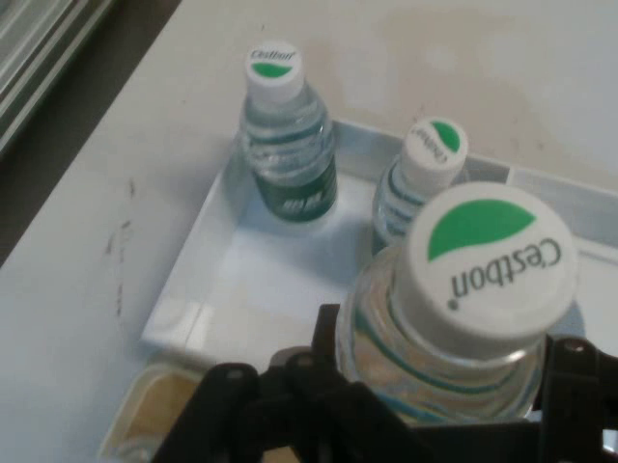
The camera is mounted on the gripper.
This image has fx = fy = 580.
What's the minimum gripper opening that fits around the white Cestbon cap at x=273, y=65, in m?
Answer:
0.031
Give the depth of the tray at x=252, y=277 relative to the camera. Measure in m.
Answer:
0.463
